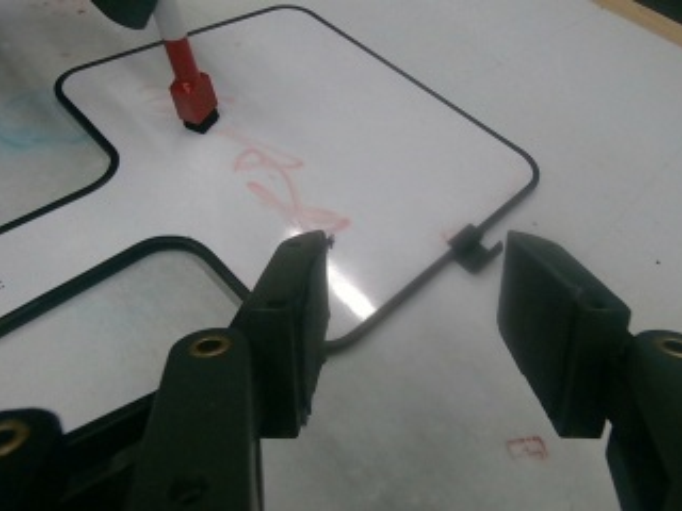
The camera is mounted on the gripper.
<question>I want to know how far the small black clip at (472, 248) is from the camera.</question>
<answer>approximately 0.196 m</answer>
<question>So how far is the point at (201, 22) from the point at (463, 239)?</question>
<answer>approximately 0.215 m</answer>
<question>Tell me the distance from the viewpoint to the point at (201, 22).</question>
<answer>approximately 0.290 m</answer>
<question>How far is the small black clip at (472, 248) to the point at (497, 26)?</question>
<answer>approximately 0.215 m</answer>
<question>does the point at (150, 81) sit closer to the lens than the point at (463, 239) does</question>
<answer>no</answer>
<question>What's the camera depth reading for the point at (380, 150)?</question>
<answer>approximately 0.229 m</answer>
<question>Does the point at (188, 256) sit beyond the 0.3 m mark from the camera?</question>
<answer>no</answer>
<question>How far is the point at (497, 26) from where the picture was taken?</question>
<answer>approximately 0.325 m</answer>
